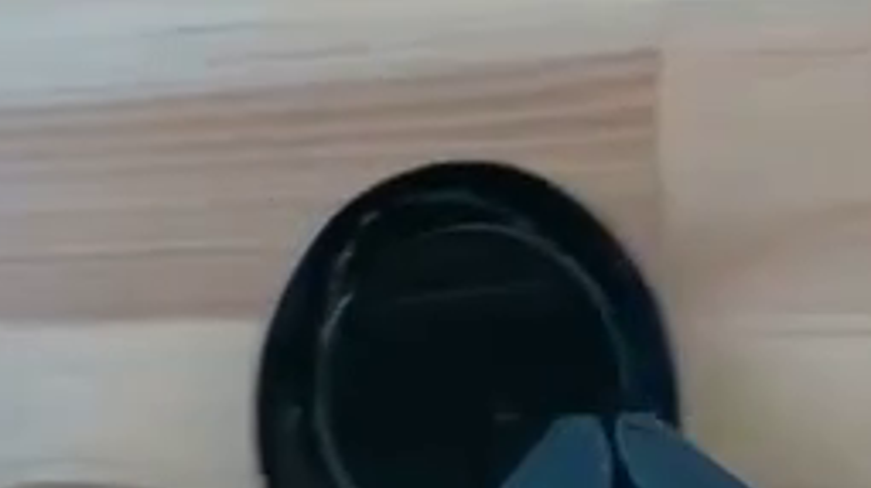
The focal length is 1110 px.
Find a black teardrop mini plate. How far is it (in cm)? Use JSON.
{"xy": [466, 322], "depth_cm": 13.1}
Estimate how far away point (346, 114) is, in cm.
15.5
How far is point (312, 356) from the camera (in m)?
0.13
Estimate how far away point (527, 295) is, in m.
0.13
